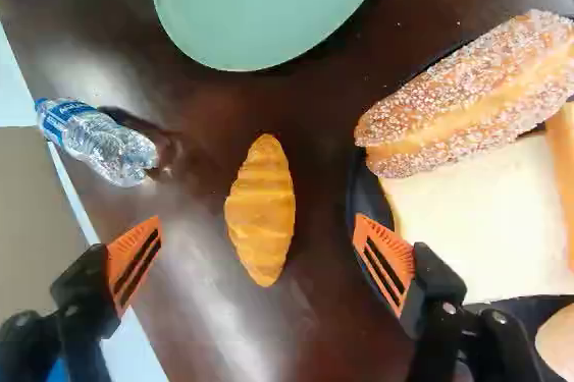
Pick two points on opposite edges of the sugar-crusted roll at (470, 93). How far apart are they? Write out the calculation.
True span ≈ 5.8 cm
Edges: (448, 56), (501, 144)
Span in the image = √((501 − 448)² + (144 − 56)²) = 103 px
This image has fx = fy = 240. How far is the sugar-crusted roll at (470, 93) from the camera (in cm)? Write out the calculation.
Distance from the camera = focal length × true span / span in the image = 240 × 5.8 / 103 = 13.5 cm
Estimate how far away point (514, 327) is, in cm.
9.3
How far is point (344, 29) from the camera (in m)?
0.214
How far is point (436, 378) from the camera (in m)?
0.073
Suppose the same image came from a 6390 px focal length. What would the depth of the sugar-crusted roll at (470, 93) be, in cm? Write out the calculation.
Distance from the camera = focal length × true span / span in the image = 6390 × 5.8 / 103 = 359.8 cm
